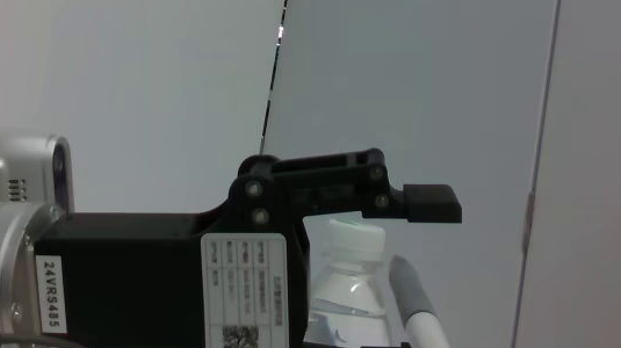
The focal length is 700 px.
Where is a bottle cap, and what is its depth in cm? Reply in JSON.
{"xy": [358, 241], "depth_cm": 36.3}
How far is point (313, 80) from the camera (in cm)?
80.6
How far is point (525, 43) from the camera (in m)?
0.580
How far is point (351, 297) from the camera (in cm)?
36.1
